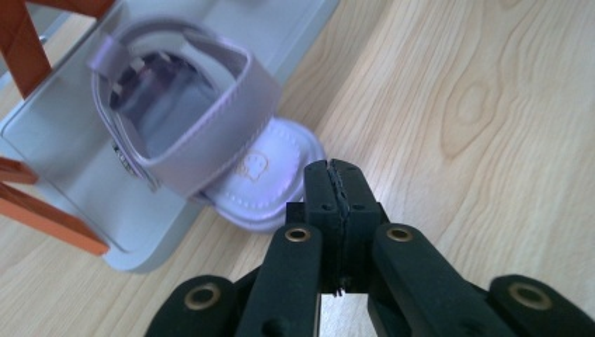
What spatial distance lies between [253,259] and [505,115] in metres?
0.14

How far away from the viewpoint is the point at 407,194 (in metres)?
0.14

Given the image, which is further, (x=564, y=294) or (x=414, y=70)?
(x=414, y=70)

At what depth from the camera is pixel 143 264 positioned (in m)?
0.16

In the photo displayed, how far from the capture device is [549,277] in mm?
112

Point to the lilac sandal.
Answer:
[211, 141]

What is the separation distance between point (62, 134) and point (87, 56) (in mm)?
92

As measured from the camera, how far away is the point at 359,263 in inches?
3.08

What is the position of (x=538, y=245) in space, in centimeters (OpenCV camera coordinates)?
(9.3, 2.9, 11.7)

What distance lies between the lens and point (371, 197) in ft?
0.27

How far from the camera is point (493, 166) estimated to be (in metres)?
0.13

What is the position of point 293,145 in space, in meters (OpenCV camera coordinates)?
(-0.002, -0.010, 0.124)

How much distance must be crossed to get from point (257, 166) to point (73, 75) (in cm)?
26.2

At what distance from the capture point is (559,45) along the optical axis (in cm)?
14.9

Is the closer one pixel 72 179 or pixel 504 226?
pixel 504 226

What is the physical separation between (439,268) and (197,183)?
0.10 meters

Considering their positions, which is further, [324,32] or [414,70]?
[324,32]

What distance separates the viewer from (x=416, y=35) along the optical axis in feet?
0.59
